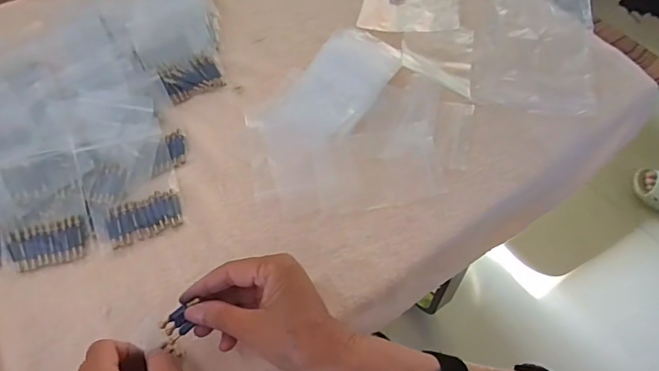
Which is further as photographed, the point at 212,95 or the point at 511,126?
the point at 212,95

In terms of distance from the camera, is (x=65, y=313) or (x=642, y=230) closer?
(x=65, y=313)

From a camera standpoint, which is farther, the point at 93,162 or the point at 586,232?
the point at 586,232

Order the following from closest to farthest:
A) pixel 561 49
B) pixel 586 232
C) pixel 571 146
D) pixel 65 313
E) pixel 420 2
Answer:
pixel 65 313 < pixel 571 146 < pixel 561 49 < pixel 420 2 < pixel 586 232

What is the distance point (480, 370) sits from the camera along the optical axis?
343mm

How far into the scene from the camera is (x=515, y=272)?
1.167 meters

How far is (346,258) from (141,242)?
0.622 feet

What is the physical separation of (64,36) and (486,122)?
1.630ft

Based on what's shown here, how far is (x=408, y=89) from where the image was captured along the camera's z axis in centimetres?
48.1

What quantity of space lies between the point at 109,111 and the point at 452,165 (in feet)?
1.137

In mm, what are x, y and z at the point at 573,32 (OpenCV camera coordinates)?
(278, -174, 513)

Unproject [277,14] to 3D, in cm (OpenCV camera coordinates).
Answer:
(-6.3, -21.3, 58.6)

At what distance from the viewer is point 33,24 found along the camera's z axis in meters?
0.611

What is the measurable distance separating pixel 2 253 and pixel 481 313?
1022mm

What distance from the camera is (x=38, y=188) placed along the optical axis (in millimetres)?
452

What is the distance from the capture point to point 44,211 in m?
0.446

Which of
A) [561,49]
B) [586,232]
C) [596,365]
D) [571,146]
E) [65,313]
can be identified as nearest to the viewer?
[65,313]

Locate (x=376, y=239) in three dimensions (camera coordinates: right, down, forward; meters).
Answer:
(0.043, 0.049, 0.416)

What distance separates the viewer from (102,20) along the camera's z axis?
0.559 metres

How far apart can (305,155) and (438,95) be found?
15.5 cm

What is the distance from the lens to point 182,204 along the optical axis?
17.75 inches

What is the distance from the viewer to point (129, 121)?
0.480m

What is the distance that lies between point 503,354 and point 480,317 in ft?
0.354
